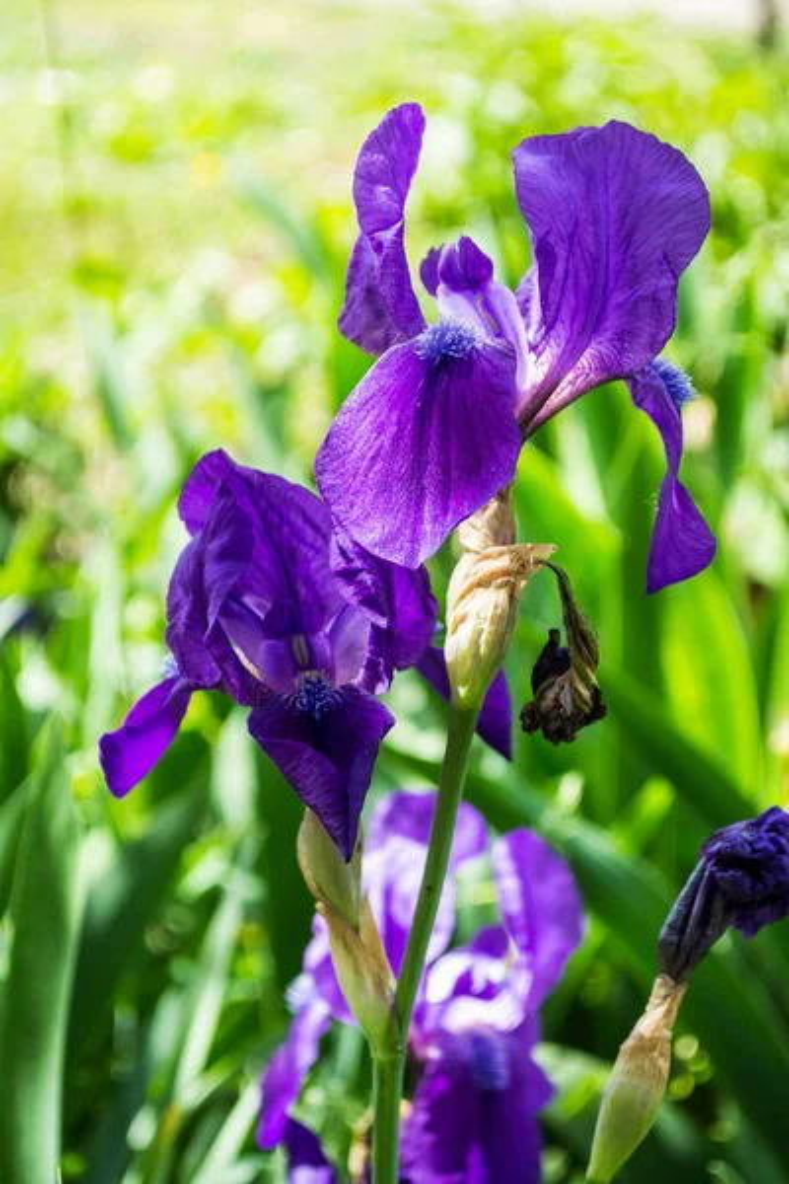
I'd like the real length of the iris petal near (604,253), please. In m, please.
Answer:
0.066 m
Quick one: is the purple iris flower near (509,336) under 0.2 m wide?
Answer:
Yes
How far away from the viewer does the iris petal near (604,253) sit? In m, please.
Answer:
0.469 m
